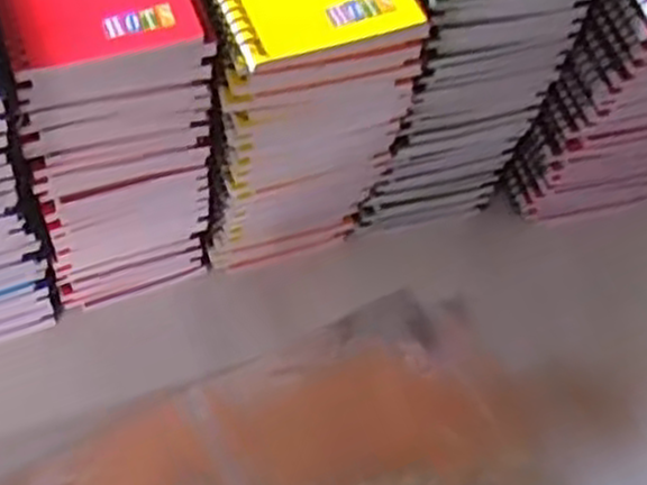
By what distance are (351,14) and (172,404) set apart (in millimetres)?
251

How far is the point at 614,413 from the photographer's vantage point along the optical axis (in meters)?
0.54

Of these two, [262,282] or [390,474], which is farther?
[262,282]

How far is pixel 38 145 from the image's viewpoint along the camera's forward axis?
389mm

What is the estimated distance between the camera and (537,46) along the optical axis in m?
0.46

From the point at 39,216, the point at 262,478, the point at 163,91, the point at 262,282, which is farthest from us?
the point at 262,282

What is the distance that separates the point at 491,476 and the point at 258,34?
28.7cm

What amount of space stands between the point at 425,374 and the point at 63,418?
21.4 centimetres

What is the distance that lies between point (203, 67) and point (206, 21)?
0.02 m

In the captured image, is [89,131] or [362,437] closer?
[89,131]

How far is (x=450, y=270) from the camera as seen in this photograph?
57.2 centimetres

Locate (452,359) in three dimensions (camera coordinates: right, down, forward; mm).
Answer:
(77, 71, 545)

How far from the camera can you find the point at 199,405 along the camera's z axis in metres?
0.51

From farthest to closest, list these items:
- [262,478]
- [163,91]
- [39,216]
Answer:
[262,478], [39,216], [163,91]

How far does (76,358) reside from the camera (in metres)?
0.51

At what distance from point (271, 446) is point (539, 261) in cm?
21.3

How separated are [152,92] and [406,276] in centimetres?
23.7

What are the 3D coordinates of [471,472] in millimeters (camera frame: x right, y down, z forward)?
(82, 129, 508)

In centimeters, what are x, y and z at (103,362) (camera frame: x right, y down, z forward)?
(-13.2, 7.2, 51.5)

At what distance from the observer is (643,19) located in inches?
17.09

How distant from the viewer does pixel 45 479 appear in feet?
1.56

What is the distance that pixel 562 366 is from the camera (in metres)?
0.55

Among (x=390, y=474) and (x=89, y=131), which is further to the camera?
(x=390, y=474)
